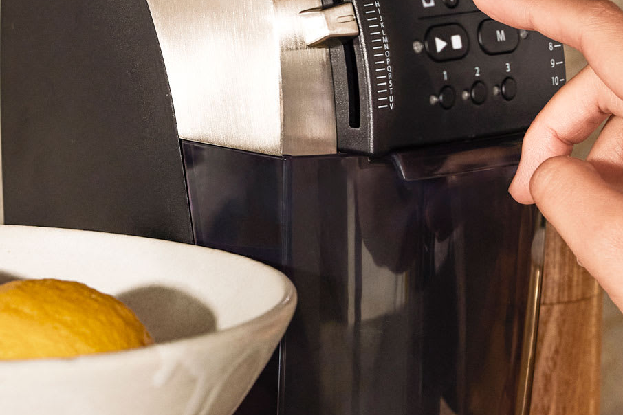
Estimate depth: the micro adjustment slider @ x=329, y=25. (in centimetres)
42.9 cm
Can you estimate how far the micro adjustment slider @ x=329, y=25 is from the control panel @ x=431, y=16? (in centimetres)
3.6 cm
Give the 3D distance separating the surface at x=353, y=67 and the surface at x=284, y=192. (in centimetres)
4.1 cm
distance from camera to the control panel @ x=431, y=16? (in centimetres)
44.8 cm
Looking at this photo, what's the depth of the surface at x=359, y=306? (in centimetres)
44.1 cm
